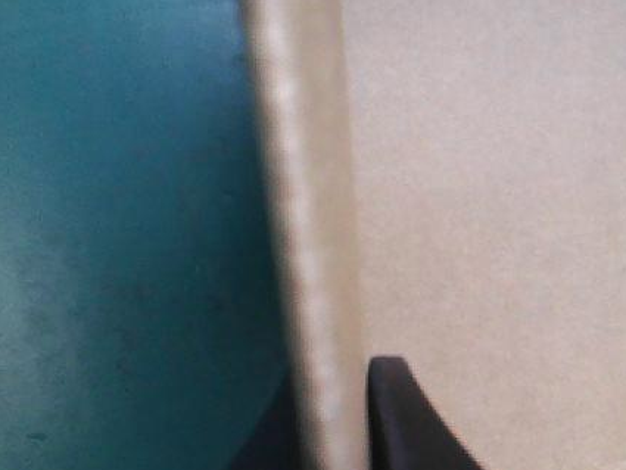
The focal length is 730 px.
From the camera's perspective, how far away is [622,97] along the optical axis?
15.3cm

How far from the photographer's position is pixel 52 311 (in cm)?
17.8

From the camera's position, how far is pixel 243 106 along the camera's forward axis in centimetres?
16.5

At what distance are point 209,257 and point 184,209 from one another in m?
0.013

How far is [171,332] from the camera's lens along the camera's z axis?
6.98 inches

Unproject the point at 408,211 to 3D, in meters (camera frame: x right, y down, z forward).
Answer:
(0.021, -0.005, 0.158)

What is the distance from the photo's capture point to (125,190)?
0.559 ft

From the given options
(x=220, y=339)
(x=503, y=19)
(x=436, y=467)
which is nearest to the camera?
(x=436, y=467)

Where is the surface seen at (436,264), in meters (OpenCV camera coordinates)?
(0.028, 0.007, 0.161)

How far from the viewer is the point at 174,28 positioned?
0.163 metres

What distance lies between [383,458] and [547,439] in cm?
9.7

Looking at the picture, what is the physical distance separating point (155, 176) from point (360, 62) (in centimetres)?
5.4

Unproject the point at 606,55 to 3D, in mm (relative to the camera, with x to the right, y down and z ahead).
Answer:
(62, -38, 152)

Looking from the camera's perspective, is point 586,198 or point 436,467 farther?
point 586,198

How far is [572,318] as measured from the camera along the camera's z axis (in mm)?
164

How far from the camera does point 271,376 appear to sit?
7.05 inches

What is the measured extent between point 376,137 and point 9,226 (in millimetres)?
88

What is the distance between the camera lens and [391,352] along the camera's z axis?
0.167 meters

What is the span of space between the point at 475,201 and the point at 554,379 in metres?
0.047

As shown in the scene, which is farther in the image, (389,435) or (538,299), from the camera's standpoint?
(538,299)

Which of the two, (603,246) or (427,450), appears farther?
(603,246)

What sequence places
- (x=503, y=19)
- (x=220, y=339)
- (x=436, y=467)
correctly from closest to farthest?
1. (x=436, y=467)
2. (x=503, y=19)
3. (x=220, y=339)

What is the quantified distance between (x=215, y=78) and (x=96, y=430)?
9.1cm
